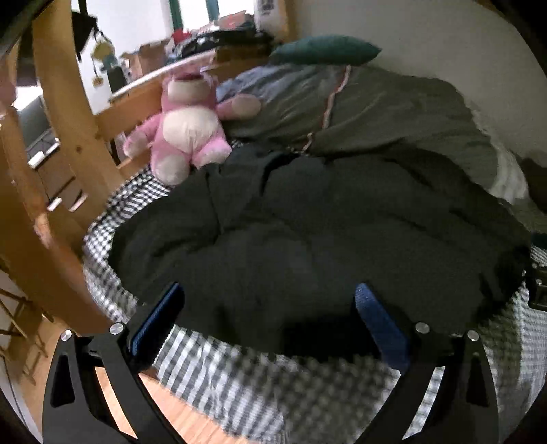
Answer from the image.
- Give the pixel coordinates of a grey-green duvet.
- (392, 113)
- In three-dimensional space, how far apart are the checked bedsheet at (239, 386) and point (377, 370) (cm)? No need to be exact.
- about 13 centimetres
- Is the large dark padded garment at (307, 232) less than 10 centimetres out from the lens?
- no
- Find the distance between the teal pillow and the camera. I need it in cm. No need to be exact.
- about 59 centimetres
